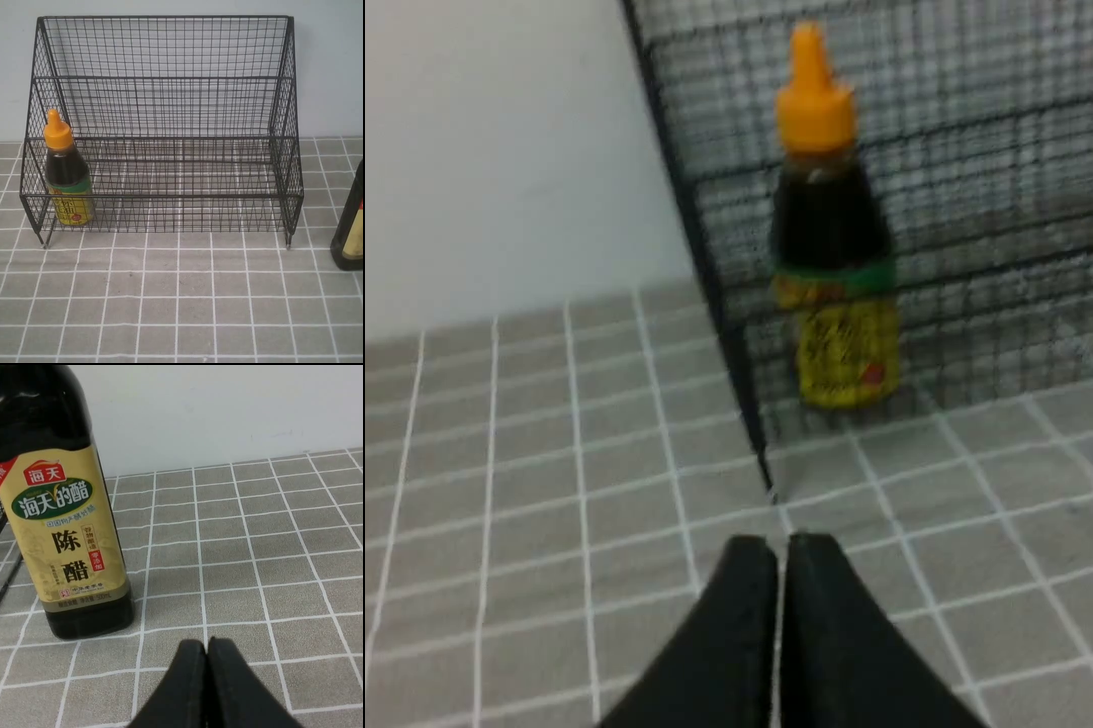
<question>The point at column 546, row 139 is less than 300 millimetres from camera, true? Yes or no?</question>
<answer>No</answer>
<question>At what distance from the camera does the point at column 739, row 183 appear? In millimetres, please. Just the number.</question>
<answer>594</answer>
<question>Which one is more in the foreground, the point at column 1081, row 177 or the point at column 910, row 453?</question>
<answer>point at column 910, row 453</answer>
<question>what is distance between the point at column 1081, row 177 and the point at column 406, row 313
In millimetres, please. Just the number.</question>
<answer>473</answer>
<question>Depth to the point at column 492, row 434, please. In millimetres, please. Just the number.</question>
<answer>521</answer>
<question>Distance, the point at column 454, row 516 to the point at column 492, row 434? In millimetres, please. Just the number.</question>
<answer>64</answer>
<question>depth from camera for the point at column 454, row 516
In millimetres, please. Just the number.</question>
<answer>469</answer>
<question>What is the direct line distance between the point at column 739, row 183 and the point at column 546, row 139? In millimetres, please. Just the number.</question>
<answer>124</answer>
